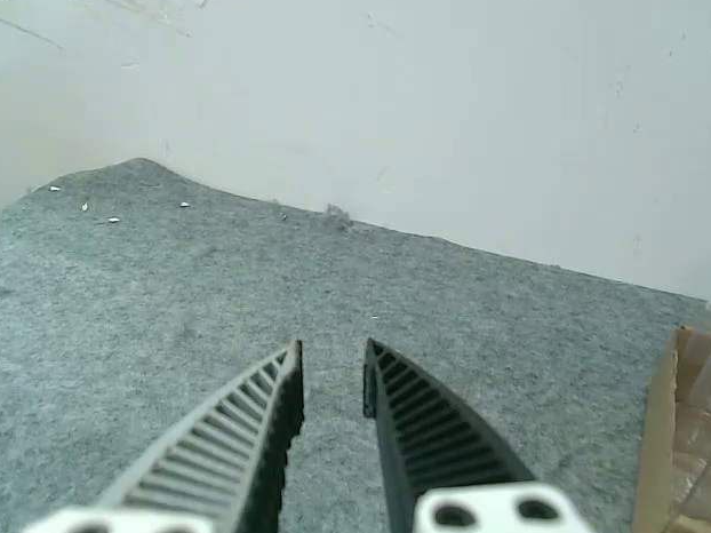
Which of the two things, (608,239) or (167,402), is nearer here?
(167,402)

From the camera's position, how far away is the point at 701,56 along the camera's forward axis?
0.390 metres

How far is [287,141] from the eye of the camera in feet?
1.780

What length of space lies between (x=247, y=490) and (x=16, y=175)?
2.421ft

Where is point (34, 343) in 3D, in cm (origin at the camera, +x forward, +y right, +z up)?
(35.0, -21.7, -5.2)

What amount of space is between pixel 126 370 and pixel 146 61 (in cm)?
34.5

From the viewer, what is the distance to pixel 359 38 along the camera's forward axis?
1.529 ft

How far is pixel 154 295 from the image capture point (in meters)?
0.403

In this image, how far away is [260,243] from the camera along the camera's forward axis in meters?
0.480

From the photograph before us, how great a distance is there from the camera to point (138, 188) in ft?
1.760

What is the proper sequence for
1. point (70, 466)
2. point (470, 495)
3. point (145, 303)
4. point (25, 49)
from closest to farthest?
point (470, 495)
point (70, 466)
point (145, 303)
point (25, 49)

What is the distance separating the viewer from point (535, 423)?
335 mm

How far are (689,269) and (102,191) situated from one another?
0.581 m

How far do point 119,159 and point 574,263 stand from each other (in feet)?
1.703

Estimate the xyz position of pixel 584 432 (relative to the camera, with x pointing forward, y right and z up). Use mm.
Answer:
(333, 148, -107)

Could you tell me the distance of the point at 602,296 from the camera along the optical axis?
1.517 feet

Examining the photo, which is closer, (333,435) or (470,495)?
(470,495)
